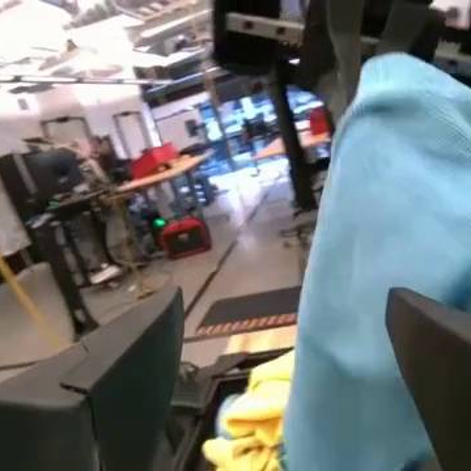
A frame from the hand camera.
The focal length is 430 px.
Determine if the end effector, advanced 10 millimetres along its pointing direction, would still be short of the hanging towel near (419, 236). Yes or no? -> Yes
Compute the x-y correction (gripper frame, no approach) needed to point the gripper at the hanging towel near (419, 236). In millimetres, please. -> right 42, up 12
